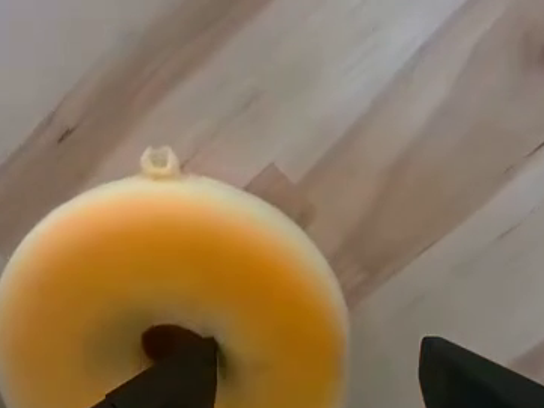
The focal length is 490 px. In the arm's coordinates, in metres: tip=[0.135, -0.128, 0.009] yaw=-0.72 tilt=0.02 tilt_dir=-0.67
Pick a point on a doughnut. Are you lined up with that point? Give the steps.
Doughnut: pixel (168, 319)
Going straight down, the gripper lands at: (323, 354)
Gap right in the image ≈ -0.034 m
Gap up in the image ≈ 0.009 m
Image right, in the arm's axes = (cos(yaw), sin(yaw)) = (cos(-0.72), sin(-0.72)) = (0.752, -0.659)
Image up, in the arm's axes = (-sin(yaw), cos(yaw)) = (0.659, 0.752)
Move = gap right × image right + gap up × image up = -0.034 × (0.752, -0.659) + 0.009 × (0.659, 0.752) = (-0.020, 0.029) m
New position = tip + move = (0.135, -0.128) + (-0.020, 0.029) = (0.115, -0.099) m
Distance to move = √((-0.020)² + 0.029²) = 0.035 m
Lined up (within 0.02 m)? 0.035 ≥ 0.02, so no
